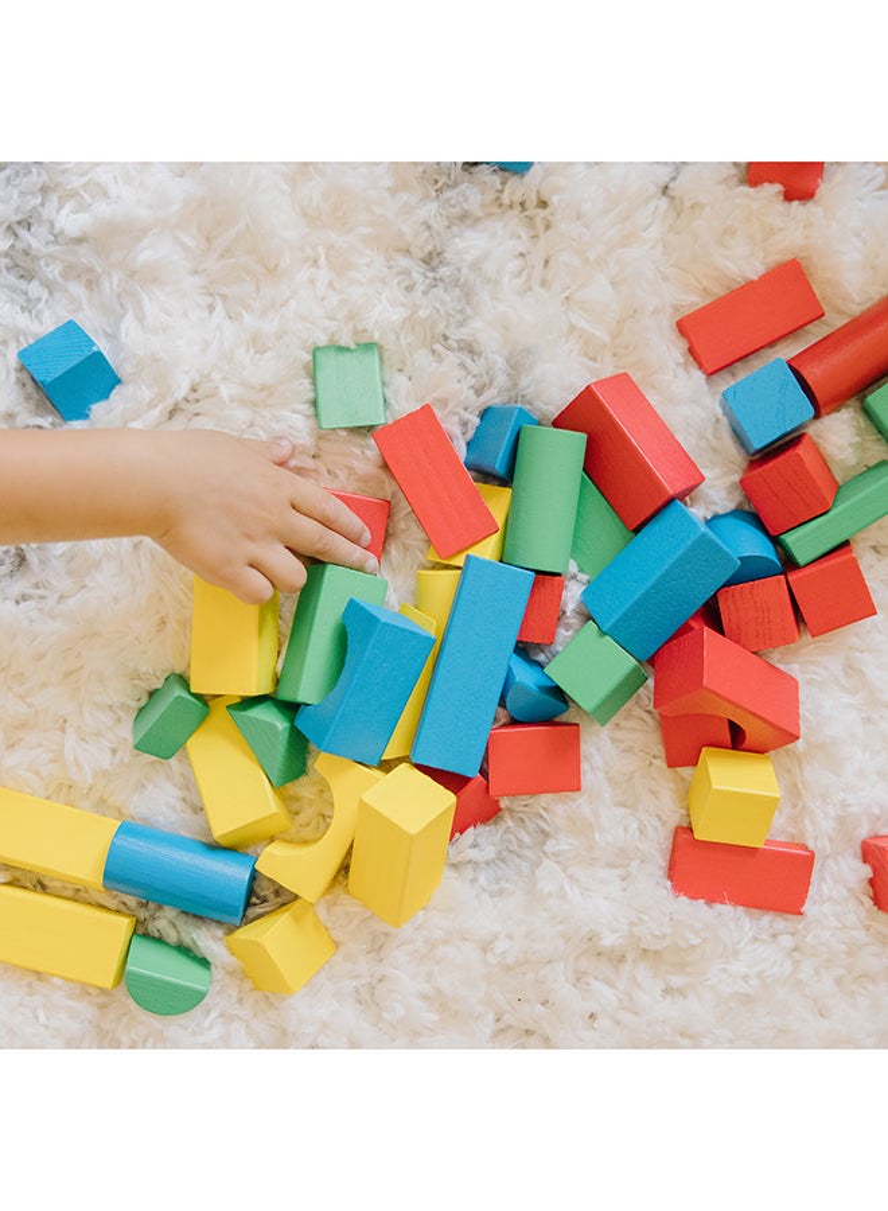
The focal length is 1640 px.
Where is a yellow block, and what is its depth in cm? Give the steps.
Pixel: (401, 844)
Endpoints: (385, 921), (416, 768)
Size in pixels = sqrt((416 - 385)**2 + (921 - 768)**2) = 156 px
Actual size ~ 7.0 cm
Depth = focal length * actual size / size in pixels = 1640 * 7.0 / 156 = 73.6 cm
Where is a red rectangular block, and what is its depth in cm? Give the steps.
Pixel: (435, 481)
Endpoints: (398, 417), (472, 545)
Size in pixels = sqrt((472 - 398)**2 + (545 - 417)**2) = 148 px
Actual size ~ 6.7 cm
Depth = focal length * actual size / size in pixels = 1640 * 6.7 / 148 = 74.2 cm
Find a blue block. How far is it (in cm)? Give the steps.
Pixel: (472, 666)
Endpoints: (440, 768), (502, 564)
Size in pixels = sqrt((502 - 440)**2 + (768 - 564)**2) = 213 px
Actual size ~ 9.7 cm
Depth = focal length * actual size / size in pixels = 1640 * 9.7 / 213 = 74.7 cm
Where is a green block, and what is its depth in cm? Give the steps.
Pixel: (322, 630)
Endpoints: (291, 701), (350, 568)
Size in pixels = sqrt((350 - 291)**2 + (701 - 568)**2) = 145 px
Actual size ~ 6.6 cm
Depth = focal length * actual size / size in pixels = 1640 * 6.6 / 145 = 74.6 cm
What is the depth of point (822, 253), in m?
0.760
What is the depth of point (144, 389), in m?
0.751
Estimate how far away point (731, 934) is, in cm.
77.0
